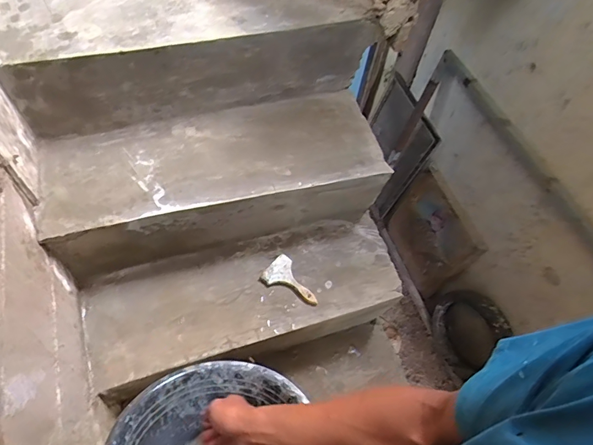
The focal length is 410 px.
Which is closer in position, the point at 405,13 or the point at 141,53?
the point at 141,53

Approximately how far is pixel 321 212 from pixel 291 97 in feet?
1.090

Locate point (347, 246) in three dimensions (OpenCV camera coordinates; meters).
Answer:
(0.152, 0.072, 1.217)

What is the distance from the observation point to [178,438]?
2.266 feet

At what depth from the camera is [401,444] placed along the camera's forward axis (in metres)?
0.461

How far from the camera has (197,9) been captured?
997mm

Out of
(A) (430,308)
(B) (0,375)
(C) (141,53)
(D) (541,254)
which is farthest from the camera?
(A) (430,308)

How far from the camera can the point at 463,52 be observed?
1.751 metres

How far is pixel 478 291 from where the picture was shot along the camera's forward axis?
2100mm

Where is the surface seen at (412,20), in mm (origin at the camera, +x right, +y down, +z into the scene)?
(305, -532, 1066)

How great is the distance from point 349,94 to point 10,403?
1.044 meters

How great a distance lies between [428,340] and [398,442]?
6.496ft

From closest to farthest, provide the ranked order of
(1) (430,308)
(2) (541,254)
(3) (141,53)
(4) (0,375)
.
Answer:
(4) (0,375) → (3) (141,53) → (2) (541,254) → (1) (430,308)

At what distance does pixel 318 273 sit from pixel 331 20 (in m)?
0.677

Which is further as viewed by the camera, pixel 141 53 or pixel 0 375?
pixel 141 53

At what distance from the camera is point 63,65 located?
876mm

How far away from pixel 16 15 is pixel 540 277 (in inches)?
73.15

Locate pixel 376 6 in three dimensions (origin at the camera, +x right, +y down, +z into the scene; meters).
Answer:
(0.205, -0.550, 1.033)

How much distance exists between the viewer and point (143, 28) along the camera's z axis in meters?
0.938

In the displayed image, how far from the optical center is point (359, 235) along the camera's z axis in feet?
4.071

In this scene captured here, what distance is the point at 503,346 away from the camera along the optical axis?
1.367ft

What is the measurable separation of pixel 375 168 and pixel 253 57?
41.9 centimetres

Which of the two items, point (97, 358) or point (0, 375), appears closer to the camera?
point (0, 375)
